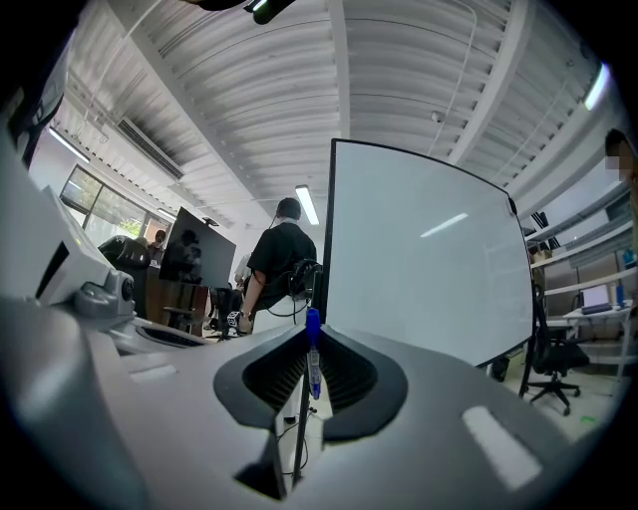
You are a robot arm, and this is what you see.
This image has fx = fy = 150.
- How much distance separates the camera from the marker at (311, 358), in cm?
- It's about 9.9cm away.
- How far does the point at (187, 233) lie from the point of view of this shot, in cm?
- Its depth is about 119.9cm.
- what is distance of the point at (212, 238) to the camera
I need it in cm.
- Around 160.6cm.
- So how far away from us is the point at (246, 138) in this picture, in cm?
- Approximately 159.3cm.
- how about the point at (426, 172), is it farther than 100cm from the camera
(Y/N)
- N
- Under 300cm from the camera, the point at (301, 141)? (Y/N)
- Y
